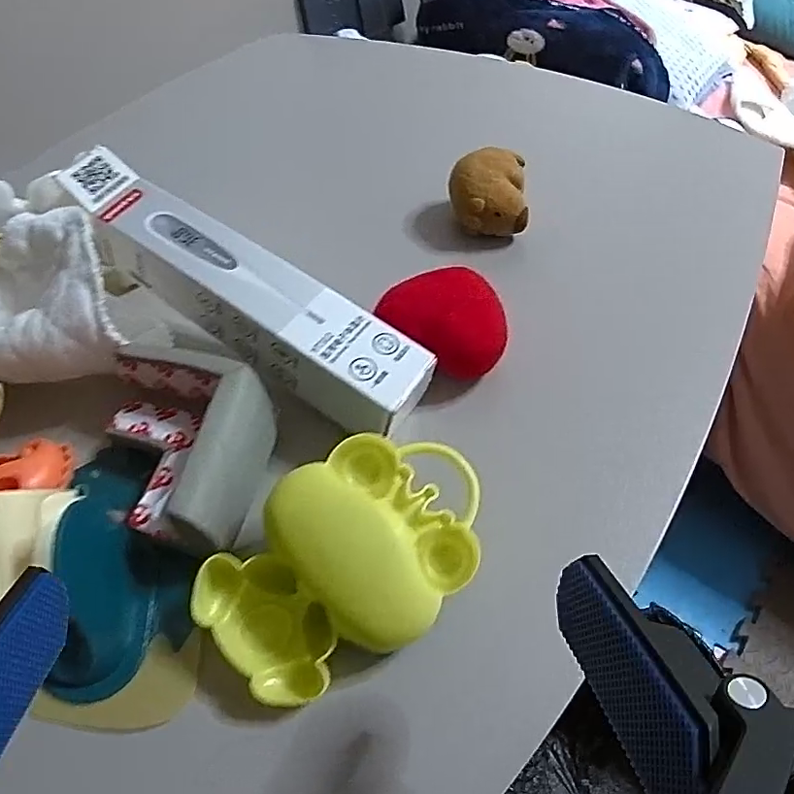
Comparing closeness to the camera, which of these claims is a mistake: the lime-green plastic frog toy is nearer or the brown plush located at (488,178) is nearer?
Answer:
The brown plush is nearer.
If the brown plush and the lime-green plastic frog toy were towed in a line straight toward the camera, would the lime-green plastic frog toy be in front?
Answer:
Yes.
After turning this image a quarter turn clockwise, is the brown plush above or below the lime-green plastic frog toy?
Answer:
Below.
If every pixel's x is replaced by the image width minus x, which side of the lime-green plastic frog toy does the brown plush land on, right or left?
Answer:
Left.
